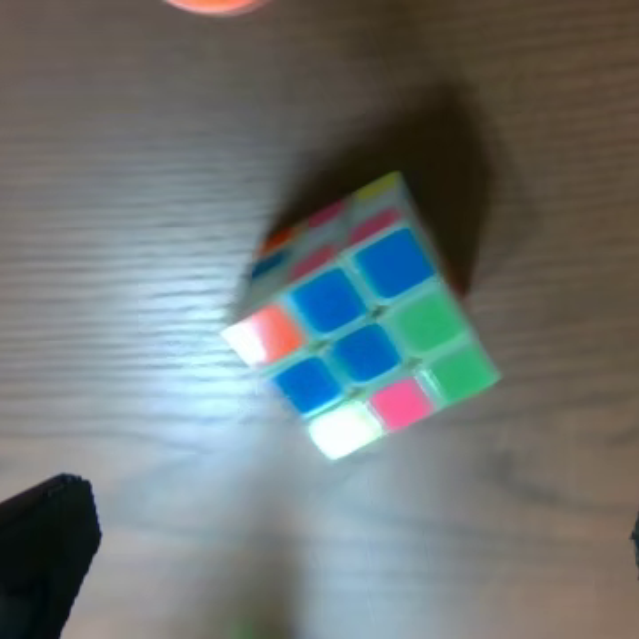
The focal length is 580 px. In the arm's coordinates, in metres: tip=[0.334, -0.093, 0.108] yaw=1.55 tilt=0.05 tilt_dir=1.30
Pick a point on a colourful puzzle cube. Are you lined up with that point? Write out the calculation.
Colourful puzzle cube: pixel (352, 329)
Where the gripper would land: (349, 342)
Gap right in the image ≈ 0.001 m
Gap up in the image ≈ 0.004 m
Image right, in the arm's axes = (cos(yaw), sin(yaw)) = (cos(1.55), sin(1.55)) = (0.021, 1.000)
Image up, in the arm's axes = (-sin(yaw), cos(yaw)) = (-1.000, 0.021)
Move = gap right × image right + gap up × image up = 0.001 × (0.021, 1.000) + 0.004 × (-1.000, 0.021) = (-0.004, 0.001) m
Goal = tip + move = (0.334, -0.093) + (-0.004, 0.001) = (0.330, -0.092) m
Distance to move = √((-0.004)² + 0.001²) = 0.004 m
Lined up (within 0.02 m)? 0.004 < 0.02, so yes
